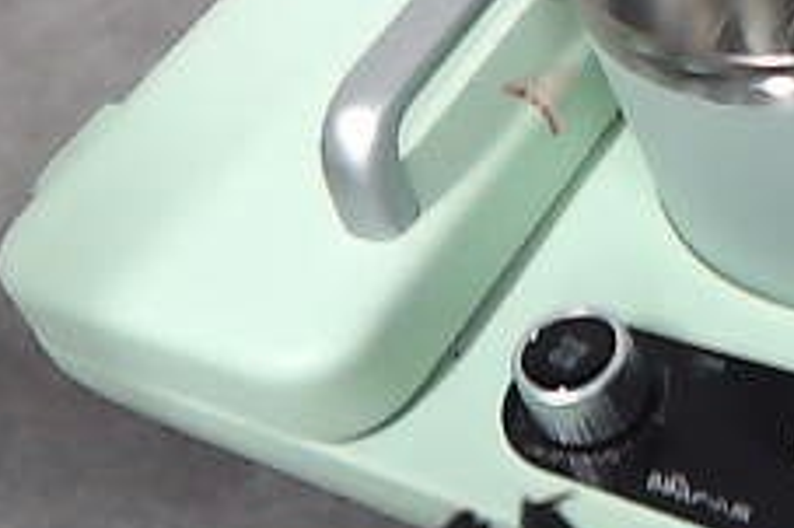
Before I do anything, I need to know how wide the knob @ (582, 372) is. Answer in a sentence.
It's about 3.3 cm across.
